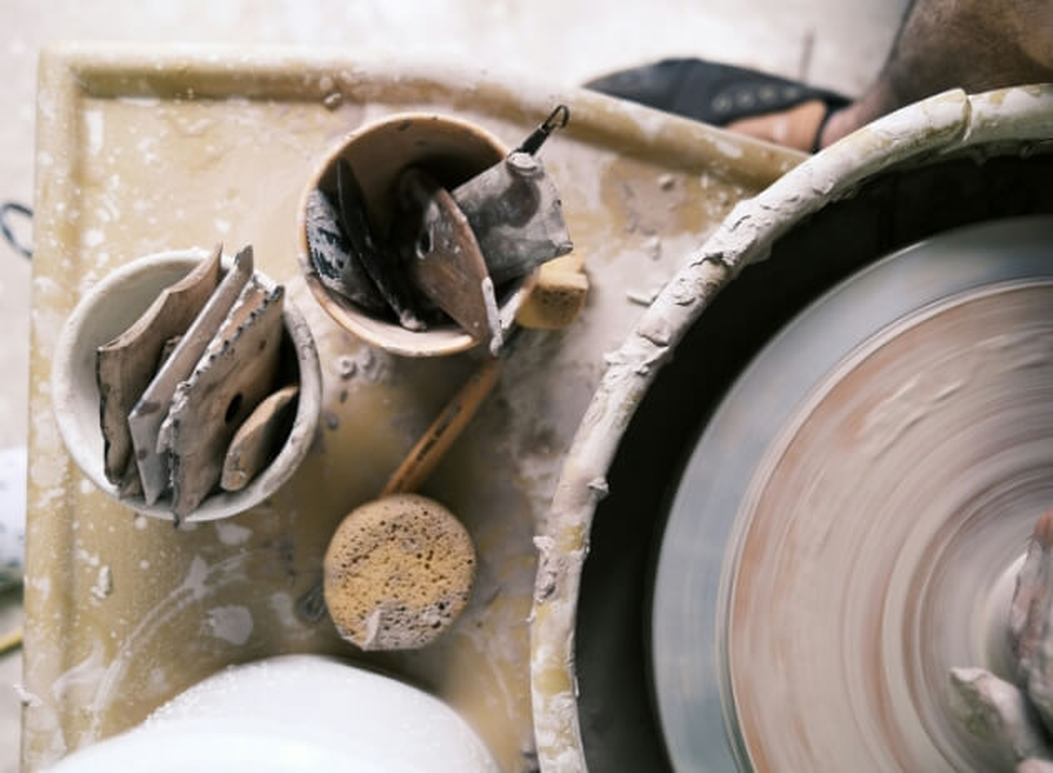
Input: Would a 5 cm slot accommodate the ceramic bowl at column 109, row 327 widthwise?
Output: No
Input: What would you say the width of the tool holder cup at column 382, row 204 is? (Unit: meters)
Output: 0.101 m
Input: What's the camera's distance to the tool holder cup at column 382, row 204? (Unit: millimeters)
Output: 569 mm
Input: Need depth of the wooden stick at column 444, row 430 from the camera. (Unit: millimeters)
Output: 578 mm
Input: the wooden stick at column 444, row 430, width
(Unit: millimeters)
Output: 13 mm
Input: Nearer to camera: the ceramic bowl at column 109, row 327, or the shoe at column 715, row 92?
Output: The ceramic bowl
